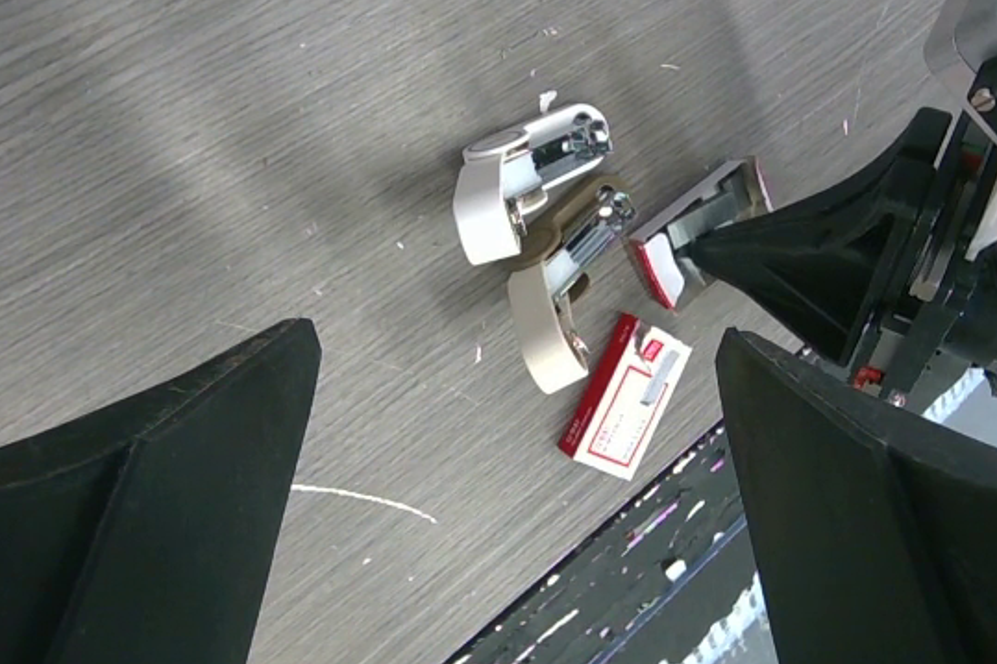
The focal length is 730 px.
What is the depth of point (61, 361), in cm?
22.5
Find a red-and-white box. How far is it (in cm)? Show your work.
Pixel: (629, 389)
Edge pixels: (593, 466), (659, 330)
Span in the image = √((659 - 593)² + (466 - 330)²) = 151 px
Real span ≈ 6.7 cm
Depth = focal length · real span / span in the image = 730 · 6.7 / 151 = 32.4 cm
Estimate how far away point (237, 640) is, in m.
0.109
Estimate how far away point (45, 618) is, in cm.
6.6
